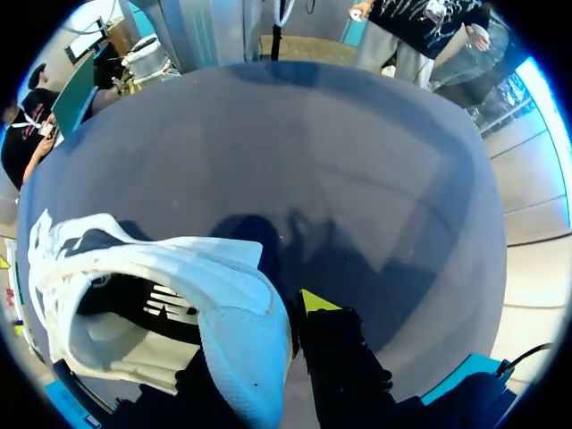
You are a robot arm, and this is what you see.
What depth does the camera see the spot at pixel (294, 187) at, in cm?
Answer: Somewhere near 19.5cm.
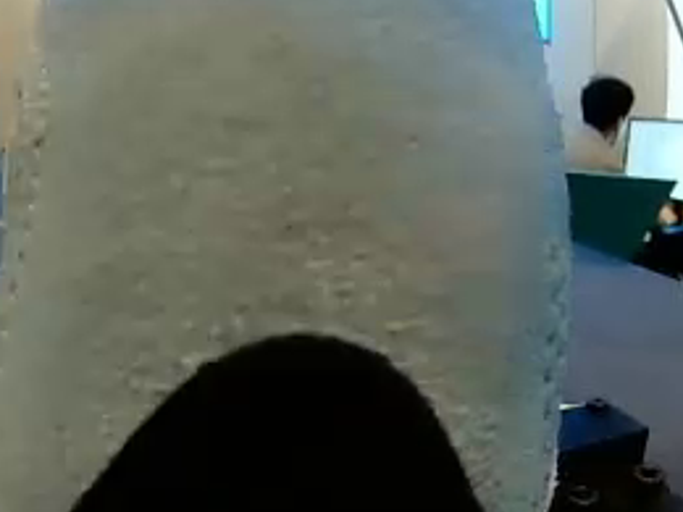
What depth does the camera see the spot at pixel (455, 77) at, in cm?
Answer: Somewhere near 6.4cm.
